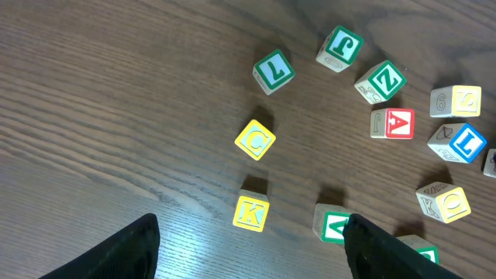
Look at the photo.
(1) Determine if the block at column 336, row 55 sits right or left of the yellow cube at column 256, row 139 in the picture.
Solution: Right
(2) Is the yellow cube at column 256, row 139 wider than 1 cm in width? Return a boolean.
Solution: True
(3) Is the block at column 336, row 55 thinner than 5.8 cm across? Return a boolean.
Solution: True
(4) Measured from the yellow cube at column 256, row 139, is the block at column 336, row 55 up or down in the camera frame?
Solution: Up
